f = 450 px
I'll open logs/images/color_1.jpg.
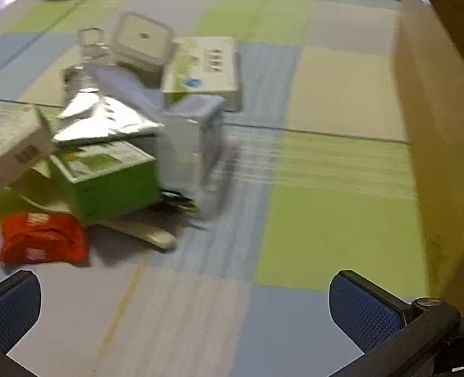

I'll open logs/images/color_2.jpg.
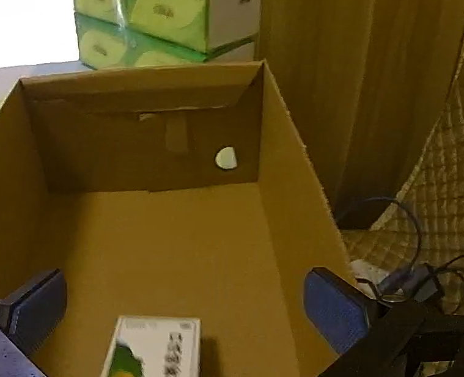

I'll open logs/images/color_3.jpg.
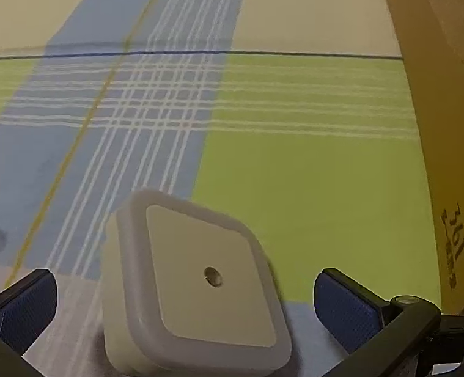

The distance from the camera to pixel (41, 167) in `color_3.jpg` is 239 mm.
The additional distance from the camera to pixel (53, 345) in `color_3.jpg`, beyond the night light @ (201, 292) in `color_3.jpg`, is 49 mm.
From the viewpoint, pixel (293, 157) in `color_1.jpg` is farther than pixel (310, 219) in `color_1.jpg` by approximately 52 mm.
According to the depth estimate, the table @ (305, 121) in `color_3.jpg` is 246 mm from the camera.
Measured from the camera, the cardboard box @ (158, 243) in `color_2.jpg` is 382 mm away.
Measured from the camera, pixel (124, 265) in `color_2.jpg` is 362 mm away.
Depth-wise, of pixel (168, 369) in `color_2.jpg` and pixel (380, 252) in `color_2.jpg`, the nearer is pixel (168, 369) in `color_2.jpg`.
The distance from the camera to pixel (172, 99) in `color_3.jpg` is 266 mm.
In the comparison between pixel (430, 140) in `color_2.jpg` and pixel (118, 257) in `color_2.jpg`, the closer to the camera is pixel (118, 257) in `color_2.jpg`.
